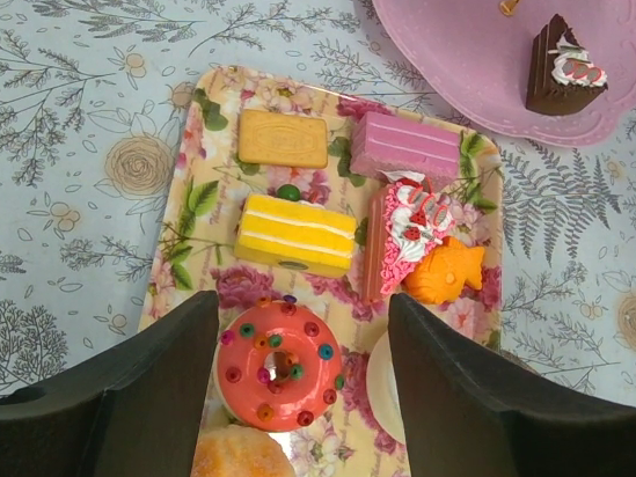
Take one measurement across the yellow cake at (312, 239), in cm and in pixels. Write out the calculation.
Physical size ≈ 6.6 cm
Endpoints: (239, 224), (355, 248)
Size in pixels = √((355 − 239)² + (248 − 224)²) = 118 px
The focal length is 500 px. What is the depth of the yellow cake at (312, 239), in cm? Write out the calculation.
Depth = focal length × physical size ÷ size in pixels = 500 × 6.6 ÷ 118 = 28.0 cm
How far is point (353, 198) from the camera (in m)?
0.322
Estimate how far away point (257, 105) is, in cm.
32.3
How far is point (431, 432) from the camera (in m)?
0.097
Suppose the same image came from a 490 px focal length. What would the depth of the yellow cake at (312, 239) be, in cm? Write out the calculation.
Depth = focal length × physical size ÷ size in pixels = 490 × 6.6 ÷ 118 = 27.4 cm
